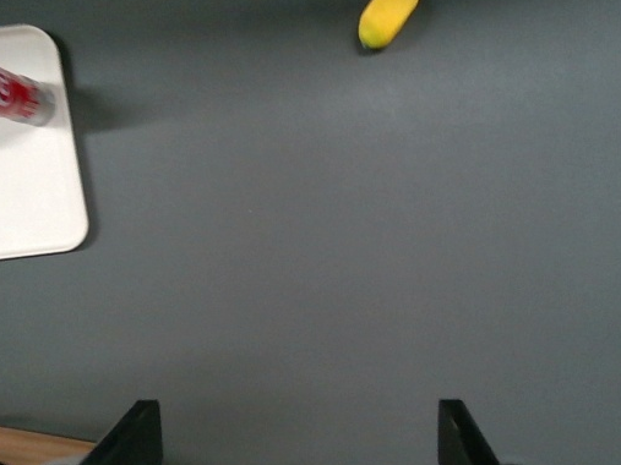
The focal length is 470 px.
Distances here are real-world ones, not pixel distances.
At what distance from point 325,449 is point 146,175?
16.23 inches

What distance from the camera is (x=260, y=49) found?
564 mm

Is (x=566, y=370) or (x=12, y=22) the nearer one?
(x=12, y=22)

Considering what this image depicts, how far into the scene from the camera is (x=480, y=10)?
22.23 inches

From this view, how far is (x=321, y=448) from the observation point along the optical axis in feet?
1.973

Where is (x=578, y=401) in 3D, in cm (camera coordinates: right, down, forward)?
(35.5, 22.5, 60.4)

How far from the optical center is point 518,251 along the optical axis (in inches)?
23.10

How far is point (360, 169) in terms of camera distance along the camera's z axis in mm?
576

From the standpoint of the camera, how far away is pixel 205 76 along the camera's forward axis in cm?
56.5

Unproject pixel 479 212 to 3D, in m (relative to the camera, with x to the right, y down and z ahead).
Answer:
(0.210, -0.025, 0.582)

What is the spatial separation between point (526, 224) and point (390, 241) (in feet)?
0.569

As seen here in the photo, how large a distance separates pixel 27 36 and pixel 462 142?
0.528 meters

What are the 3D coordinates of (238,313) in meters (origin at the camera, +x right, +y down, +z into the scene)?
(-0.089, 0.101, 0.586)

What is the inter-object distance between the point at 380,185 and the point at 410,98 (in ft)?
0.363

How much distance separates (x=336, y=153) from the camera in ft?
1.883

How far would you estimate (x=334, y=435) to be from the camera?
600 millimetres

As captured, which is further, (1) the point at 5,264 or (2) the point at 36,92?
(1) the point at 5,264

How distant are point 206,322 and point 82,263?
0.165 m

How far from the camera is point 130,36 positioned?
1.842ft

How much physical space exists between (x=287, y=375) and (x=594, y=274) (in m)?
0.414

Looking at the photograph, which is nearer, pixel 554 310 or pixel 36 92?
pixel 36 92
